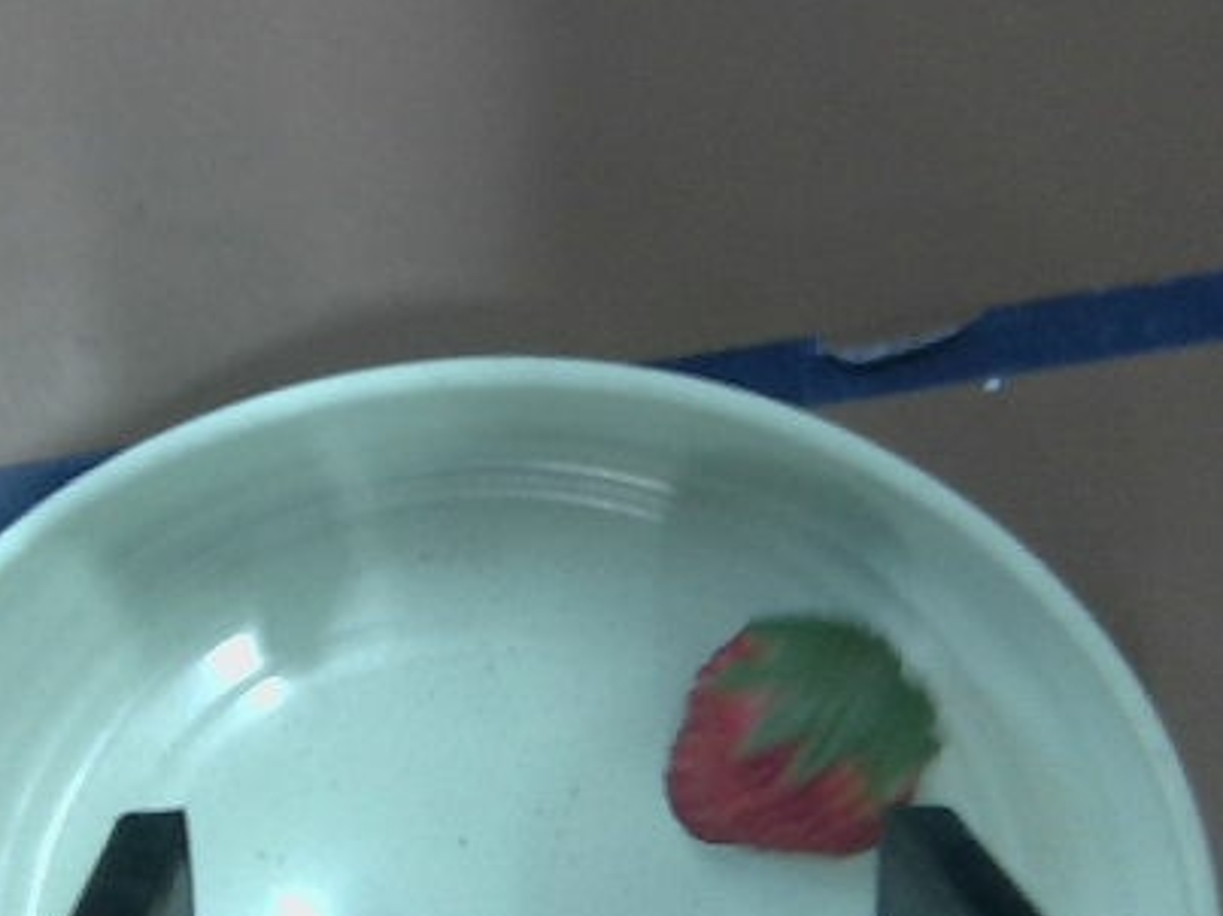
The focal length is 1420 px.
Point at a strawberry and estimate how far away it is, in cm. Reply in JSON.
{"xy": [805, 738], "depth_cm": 17.9}
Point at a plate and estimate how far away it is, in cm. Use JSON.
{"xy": [386, 617], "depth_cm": 19.2}
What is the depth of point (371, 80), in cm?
18.0
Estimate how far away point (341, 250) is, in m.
0.186
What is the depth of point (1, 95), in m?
0.179
